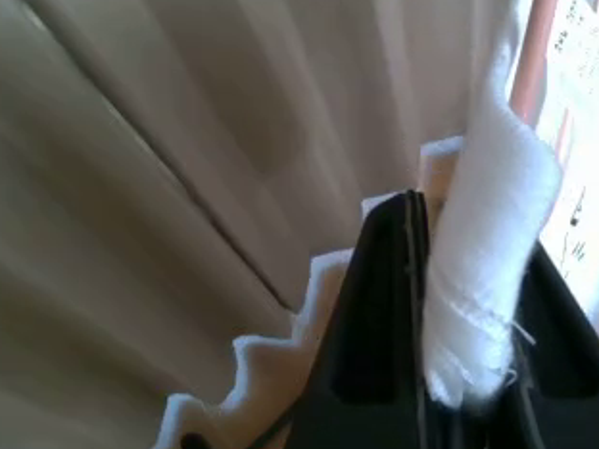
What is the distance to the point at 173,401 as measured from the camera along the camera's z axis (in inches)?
53.73

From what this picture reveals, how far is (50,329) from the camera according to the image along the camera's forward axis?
39.53 inches

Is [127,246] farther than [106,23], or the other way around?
[127,246]

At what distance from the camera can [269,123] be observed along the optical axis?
1.055 m

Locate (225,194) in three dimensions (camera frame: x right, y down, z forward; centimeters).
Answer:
(-12.1, -5.0, 108.5)

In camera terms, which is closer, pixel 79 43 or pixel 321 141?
pixel 79 43

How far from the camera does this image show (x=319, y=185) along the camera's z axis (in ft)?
4.060

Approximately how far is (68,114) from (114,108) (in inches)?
2.25

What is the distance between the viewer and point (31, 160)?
82.2cm

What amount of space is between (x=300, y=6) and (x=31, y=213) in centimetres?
46.7

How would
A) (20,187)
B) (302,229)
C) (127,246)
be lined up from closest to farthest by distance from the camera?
(20,187)
(127,246)
(302,229)

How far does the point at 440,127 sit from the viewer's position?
1410 millimetres

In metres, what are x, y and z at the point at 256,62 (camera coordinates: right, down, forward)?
(-0.061, -0.240, 0.950)

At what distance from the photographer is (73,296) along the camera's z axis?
988 mm

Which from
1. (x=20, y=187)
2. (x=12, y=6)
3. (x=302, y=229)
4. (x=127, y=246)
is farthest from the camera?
(x=302, y=229)

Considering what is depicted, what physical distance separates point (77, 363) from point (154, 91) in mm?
500

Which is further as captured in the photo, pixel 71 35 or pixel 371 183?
pixel 371 183

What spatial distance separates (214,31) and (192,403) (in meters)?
0.852

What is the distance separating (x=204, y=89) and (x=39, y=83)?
0.783 ft

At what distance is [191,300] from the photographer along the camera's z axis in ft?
3.965

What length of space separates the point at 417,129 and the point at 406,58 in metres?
0.213

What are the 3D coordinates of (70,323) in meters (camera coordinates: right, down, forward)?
(-0.350, 0.154, 1.022)

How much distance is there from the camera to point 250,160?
3.616 ft
